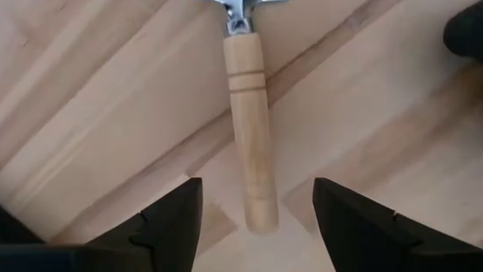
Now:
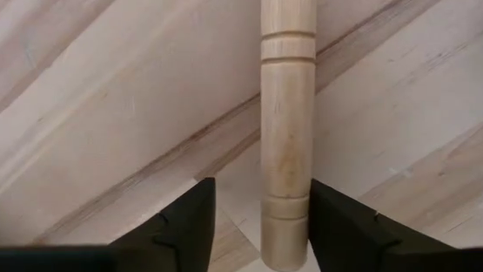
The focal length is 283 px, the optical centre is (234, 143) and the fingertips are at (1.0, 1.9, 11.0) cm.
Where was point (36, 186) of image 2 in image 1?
[67, 183]
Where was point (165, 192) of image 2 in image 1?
[164, 184]
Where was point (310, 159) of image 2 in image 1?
[270, 157]
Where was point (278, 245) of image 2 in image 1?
[255, 216]
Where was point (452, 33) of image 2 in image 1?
[365, 60]
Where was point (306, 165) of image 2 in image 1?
[268, 161]
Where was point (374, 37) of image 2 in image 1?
[305, 67]
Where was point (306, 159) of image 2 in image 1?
[267, 157]
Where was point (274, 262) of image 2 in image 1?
[254, 229]
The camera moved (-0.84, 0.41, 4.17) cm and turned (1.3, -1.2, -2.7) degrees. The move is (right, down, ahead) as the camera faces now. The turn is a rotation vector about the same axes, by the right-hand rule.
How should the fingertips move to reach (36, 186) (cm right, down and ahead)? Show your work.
In image 1: (67, 183)
Lens distortion: small
Corrected for the turn = (67, 183) rotated by (-1.3, 1.2, 2.7) degrees = (73, 181)
Parallax in x = 73 - 36 = 37 px
Pixels from centre = 73 - 234 = -161 px
Depth = (focal length · move right - pixels from centre · move ahead) / parallax = (283 · (-0.84) - (-161) · 4.17) / 37 = (-237.72 - (-671.37)) / 37 = 433.65 / 37 = 11.7 cm
Right of the camera = (x - centre x) · depth / focal length = (36 - 234) · 11.7 / 283 = -8.2 cm
Down from the camera = (y - centre y) · depth / focal length = (186 - 143) · 11.7 / 283 = 1.8 cm
From the fingertips = (right, down, depth) - fingertips = (-8.2, 1.8, 11.7) - (1.0, 1.9, 11.0) = (-9.2, -0.1, 0.7) cm
Between the fingers? no
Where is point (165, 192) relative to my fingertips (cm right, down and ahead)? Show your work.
In image 1: (164, 184)
Lens distortion: small
Corrected for the turn = (164, 184) rotated by (-1.3, 1.2, 2.7) degrees = (168, 187)
Parallax in y = 187 - 192 = -5 px, too small to triangulate
Estimated depth ≈ 11.8 cm
Right of the camera = (x - centre x) · depth / focal length = (165 - 234) · 11.8 / 283 = -2.9 cm
Down from the camera = (y - centre y) · depth / focal length = (192 - 143) · 11.8 / 283 = 2.0 cm
From the fingertips = (right, down, depth) - fingertips = (-2.9, 2.0, 11.8) - (1.0, 1.9, 11.0) = (-3.9, 0.1, 0.8) cm
Between the fingers? maybe
